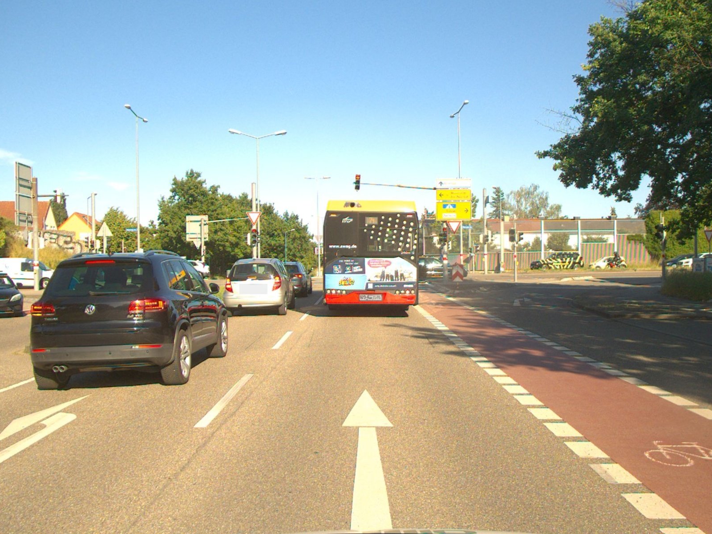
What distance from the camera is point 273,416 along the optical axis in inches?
285

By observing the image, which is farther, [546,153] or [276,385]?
[546,153]

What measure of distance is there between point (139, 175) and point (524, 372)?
4924 centimetres

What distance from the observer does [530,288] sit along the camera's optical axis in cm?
3540

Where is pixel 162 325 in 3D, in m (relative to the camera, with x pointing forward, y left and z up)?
(8.57, 2.28, -0.66)

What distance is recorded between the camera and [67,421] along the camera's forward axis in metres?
7.43

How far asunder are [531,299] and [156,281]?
20768 millimetres

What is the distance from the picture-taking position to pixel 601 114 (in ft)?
67.0

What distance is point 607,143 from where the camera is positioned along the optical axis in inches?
837

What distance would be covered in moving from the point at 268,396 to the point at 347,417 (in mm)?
1407

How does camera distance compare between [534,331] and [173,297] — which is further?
[534,331]

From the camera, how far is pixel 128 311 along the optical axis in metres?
8.39

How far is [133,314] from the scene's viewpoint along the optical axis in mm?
8546

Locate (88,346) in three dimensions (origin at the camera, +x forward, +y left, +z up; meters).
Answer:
(8.46, 3.10, -0.88)

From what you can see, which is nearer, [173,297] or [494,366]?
[173,297]

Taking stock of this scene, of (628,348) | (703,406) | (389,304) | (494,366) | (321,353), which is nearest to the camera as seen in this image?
(703,406)

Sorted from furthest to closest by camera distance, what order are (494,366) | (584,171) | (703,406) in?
(584,171) → (494,366) → (703,406)

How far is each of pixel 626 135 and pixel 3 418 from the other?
66.3 feet

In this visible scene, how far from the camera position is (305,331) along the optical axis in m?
15.9

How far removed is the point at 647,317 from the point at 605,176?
6764 mm

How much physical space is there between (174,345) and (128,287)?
34.2 inches

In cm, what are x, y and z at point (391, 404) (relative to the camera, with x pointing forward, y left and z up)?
(787, -39, -144)

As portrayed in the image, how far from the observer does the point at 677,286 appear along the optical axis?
2595 centimetres
